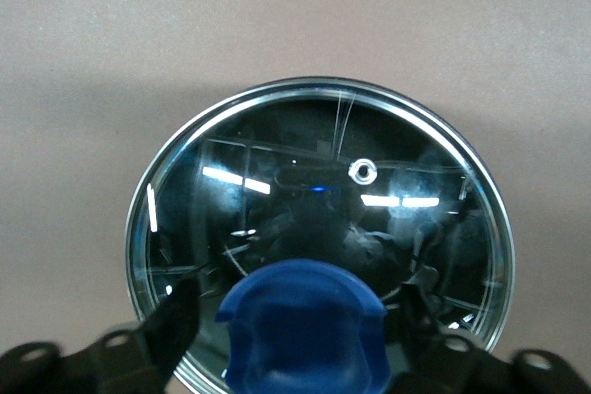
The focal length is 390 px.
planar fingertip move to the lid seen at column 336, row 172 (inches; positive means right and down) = (0.6, -2.3)
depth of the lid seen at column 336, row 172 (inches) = 6.2
